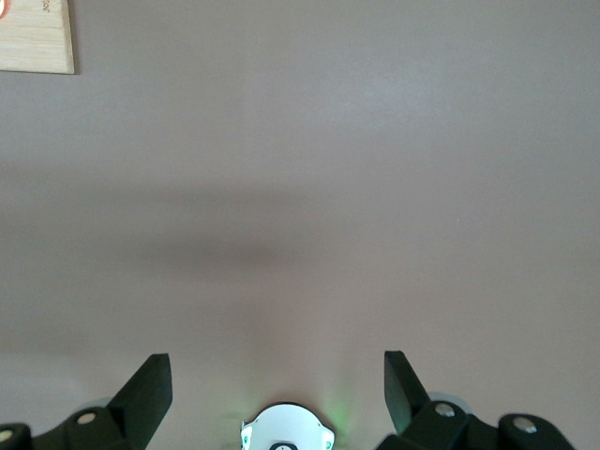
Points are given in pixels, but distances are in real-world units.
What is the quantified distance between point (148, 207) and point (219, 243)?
0.460ft

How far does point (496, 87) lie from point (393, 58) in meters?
0.170

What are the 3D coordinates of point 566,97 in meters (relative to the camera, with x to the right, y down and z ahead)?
(0.418, -0.204, 0.569)

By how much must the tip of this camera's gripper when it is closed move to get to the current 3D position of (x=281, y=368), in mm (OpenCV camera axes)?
(-30, 219, 545)

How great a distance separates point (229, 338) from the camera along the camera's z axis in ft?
2.289

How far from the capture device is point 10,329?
2.340 ft

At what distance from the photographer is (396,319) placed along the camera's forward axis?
2.208 feet

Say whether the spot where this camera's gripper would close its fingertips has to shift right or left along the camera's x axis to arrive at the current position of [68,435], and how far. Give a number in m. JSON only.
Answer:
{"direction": "left", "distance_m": 0.053}

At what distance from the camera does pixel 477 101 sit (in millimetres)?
576

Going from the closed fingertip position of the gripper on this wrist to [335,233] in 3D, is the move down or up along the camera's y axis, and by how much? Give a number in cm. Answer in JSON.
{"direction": "up", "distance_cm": 4.7}

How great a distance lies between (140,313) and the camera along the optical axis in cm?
69.3

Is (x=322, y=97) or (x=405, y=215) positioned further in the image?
(x=405, y=215)

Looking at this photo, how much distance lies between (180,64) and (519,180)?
1.937 ft

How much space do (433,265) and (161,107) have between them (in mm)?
540

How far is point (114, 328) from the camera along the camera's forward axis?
27.68 inches

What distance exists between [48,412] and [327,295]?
25.49 inches

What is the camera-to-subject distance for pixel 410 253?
641mm

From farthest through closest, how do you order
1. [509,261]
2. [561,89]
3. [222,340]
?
[222,340]
[509,261]
[561,89]

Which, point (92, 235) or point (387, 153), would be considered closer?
point (387, 153)

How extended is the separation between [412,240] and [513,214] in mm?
174

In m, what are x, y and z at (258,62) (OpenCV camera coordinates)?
(-0.070, -0.262, 0.576)

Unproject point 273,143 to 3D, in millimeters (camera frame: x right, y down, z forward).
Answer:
(-48, -138, 606)

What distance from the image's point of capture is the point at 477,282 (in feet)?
2.128

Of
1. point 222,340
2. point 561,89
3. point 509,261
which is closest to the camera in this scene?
point 561,89

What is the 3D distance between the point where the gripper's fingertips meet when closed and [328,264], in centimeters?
49.3

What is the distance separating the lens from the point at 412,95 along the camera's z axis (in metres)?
0.577
